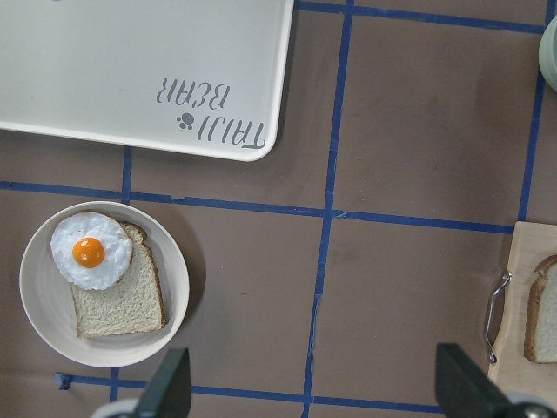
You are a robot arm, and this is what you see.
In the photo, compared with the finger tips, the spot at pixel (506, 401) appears lower.
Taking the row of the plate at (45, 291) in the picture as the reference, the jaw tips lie below it.
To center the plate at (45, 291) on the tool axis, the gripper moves 0.29m left and 0.08m down.
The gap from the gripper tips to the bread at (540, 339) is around 0.45m.
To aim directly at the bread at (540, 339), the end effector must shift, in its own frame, down.
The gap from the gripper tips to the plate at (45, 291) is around 0.44m.
